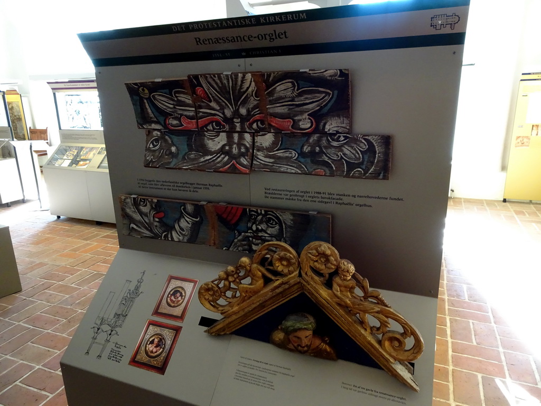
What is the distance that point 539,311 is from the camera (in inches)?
123

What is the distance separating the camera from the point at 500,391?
2.25 meters

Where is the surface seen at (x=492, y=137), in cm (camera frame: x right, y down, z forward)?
(402, -119, 653)

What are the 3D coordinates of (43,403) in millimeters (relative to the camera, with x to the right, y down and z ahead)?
(-1393, 1228, 2207)

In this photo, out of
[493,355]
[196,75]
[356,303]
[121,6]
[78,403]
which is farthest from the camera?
[121,6]

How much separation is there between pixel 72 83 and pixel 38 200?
2.51 meters

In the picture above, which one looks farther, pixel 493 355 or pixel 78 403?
pixel 493 355

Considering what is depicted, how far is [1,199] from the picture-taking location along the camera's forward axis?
6336mm

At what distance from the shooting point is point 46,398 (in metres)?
2.25

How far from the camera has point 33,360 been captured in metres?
2.57

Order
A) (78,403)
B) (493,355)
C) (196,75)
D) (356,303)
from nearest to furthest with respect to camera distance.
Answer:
(356,303), (196,75), (78,403), (493,355)

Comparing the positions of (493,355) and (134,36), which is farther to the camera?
(493,355)

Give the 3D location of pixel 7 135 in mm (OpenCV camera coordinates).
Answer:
(-4669, -1194, 6387)

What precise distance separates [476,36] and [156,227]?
6867 millimetres

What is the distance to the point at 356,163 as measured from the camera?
1.30 meters

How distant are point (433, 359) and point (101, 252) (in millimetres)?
4194

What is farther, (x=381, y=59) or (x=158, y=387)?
(x=158, y=387)

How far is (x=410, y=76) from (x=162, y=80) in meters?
0.97

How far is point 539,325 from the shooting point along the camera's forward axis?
2916 mm

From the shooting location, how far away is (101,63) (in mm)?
1658

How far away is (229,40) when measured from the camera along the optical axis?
4.52 feet

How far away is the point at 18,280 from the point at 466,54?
7.42m

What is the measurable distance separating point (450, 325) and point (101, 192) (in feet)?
15.7
